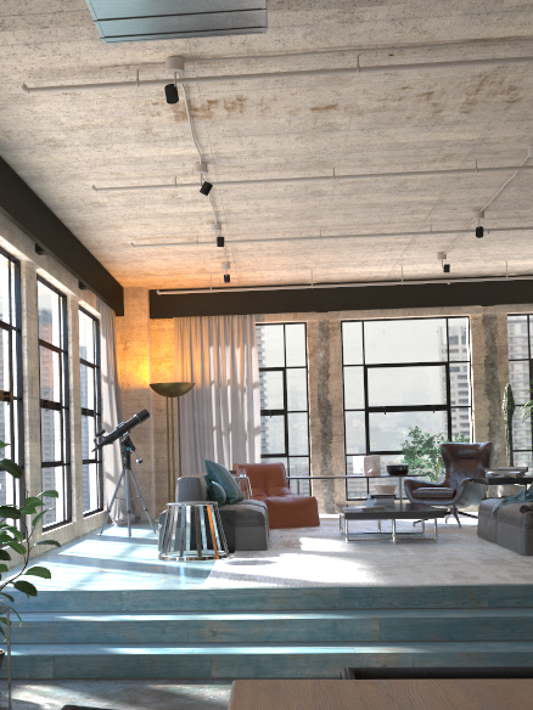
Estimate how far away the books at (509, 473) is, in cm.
1101.2
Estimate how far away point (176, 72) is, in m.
6.224
